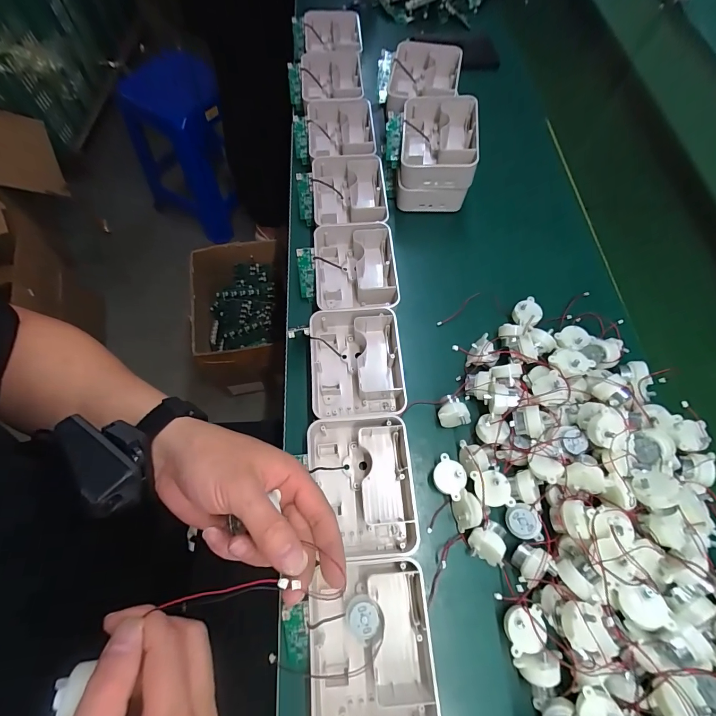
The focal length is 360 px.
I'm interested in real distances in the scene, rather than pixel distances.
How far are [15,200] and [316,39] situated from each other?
994mm

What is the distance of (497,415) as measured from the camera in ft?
1.261

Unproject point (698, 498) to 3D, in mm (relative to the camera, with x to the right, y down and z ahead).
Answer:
(311, 128, 332)

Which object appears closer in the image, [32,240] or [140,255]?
[32,240]

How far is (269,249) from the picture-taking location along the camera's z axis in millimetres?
1021

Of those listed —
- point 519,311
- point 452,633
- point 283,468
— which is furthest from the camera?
point 519,311

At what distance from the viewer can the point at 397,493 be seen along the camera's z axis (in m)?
0.383

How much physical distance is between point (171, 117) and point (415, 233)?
3.120ft

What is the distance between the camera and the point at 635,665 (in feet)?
0.979

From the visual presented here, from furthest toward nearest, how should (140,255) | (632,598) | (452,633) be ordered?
(140,255) → (452,633) → (632,598)

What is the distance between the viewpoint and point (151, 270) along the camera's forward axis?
1.429 metres

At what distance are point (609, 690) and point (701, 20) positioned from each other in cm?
126.5

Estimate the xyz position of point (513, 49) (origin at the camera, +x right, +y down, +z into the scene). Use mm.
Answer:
(376, -746, 878)

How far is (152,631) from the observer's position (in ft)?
0.672

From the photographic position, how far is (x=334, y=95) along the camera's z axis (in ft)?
1.942

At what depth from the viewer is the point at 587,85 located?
1.048 m

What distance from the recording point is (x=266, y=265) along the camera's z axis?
3.542ft

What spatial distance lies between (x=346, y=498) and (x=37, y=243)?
4.358ft

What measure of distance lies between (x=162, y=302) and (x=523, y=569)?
5.059 ft

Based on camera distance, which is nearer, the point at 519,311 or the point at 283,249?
the point at 519,311

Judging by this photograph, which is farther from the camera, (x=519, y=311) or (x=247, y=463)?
(x=519, y=311)

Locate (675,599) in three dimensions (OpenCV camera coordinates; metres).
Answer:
(0.267, 0.203, 0.305)

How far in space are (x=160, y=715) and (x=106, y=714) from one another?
25 millimetres
